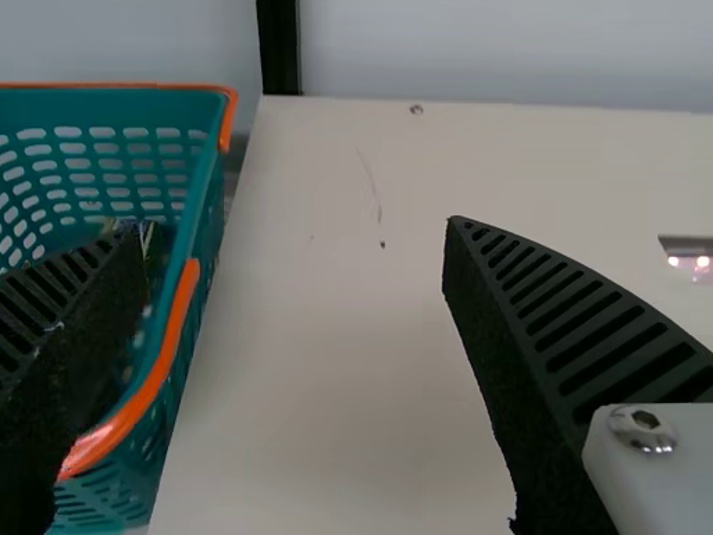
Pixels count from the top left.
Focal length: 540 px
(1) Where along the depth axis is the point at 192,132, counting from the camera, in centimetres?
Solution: Looks like 50.8 cm.
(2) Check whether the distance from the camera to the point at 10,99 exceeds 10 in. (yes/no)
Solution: Yes
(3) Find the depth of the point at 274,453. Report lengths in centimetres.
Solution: 32.3 cm from the camera.
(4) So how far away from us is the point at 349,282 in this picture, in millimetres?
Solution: The depth is 408 mm.
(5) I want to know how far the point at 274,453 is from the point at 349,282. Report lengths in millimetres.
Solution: Just about 137 mm.
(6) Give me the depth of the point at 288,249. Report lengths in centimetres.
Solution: That's 42.8 cm.
